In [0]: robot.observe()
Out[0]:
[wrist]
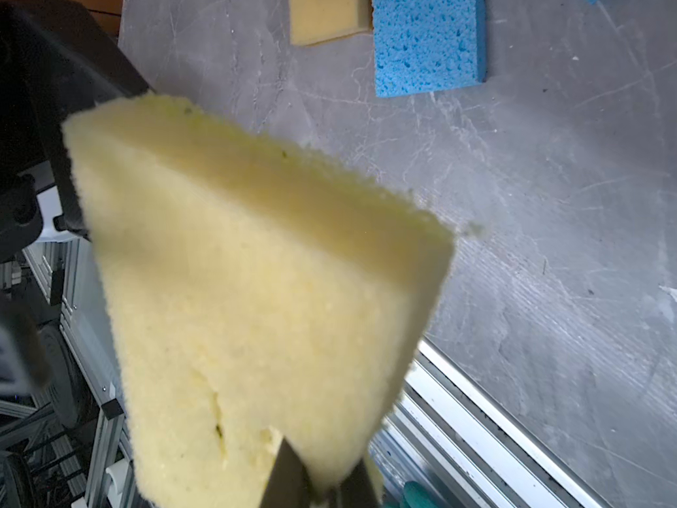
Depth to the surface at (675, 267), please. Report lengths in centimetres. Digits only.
23.8

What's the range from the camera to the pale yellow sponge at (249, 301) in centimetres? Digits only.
7.0

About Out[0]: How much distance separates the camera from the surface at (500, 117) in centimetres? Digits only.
27.3

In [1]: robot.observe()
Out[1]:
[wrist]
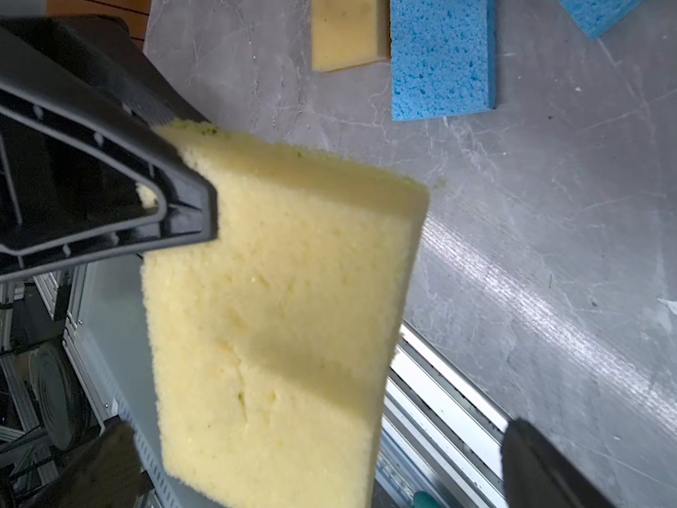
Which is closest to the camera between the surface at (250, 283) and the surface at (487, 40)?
surface at (250, 283)

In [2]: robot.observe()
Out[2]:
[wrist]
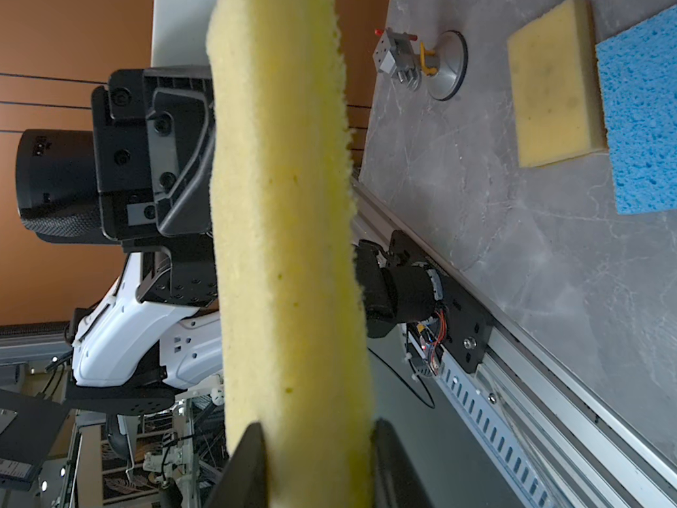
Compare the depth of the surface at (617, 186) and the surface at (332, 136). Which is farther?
surface at (617, 186)

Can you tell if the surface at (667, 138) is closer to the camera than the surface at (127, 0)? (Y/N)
Y.

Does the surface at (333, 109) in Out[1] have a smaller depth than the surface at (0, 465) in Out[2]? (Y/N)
Y.

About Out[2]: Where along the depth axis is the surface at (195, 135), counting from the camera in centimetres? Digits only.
17.0

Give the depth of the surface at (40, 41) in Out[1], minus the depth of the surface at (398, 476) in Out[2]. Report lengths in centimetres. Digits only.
3.9

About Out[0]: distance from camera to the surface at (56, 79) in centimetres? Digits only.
11.2

